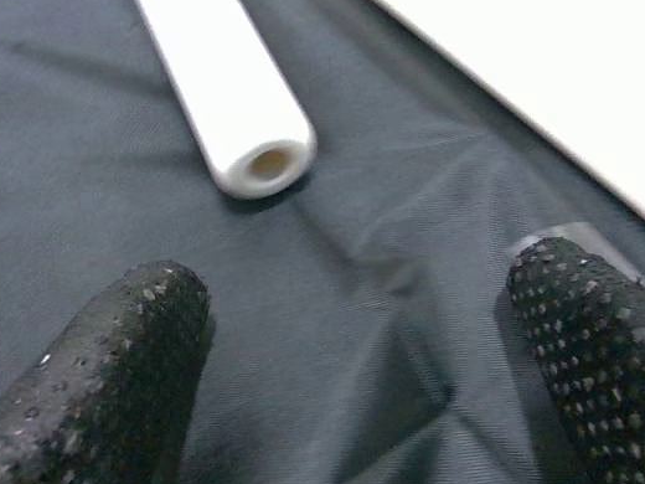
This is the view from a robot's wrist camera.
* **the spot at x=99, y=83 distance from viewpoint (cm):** 15.4
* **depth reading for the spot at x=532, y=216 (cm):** 12.1
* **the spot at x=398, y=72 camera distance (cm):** 15.5
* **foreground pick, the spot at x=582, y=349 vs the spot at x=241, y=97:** spot at x=582, y=349
